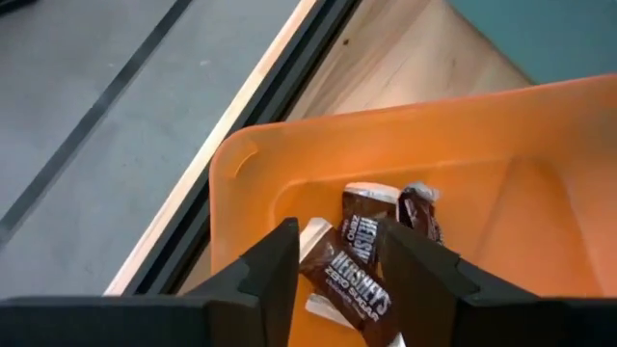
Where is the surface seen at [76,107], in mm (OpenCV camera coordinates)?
(-1023, -301, 1348)

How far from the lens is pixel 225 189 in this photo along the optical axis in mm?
138

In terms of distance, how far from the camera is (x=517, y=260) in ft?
0.541

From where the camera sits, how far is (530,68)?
0.187m

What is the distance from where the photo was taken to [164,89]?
51.50 inches

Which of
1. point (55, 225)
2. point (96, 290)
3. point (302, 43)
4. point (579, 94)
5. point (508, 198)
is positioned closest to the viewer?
point (579, 94)

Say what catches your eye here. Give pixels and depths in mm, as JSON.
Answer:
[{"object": "brown bar", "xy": [352, 282], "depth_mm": 152}]

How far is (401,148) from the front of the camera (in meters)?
0.161

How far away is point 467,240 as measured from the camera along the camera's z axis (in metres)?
0.170

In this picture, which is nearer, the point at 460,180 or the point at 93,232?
the point at 460,180

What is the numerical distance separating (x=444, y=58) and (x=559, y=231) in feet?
0.402

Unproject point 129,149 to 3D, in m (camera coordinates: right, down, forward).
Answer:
(-0.733, -0.107, 1.253)

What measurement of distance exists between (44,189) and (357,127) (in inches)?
62.15

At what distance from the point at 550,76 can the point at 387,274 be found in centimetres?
16.9

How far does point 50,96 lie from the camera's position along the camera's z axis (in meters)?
1.384

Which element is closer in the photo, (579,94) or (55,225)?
(579,94)

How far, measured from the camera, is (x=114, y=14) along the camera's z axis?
4.787 ft

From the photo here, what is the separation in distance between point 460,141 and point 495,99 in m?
0.037
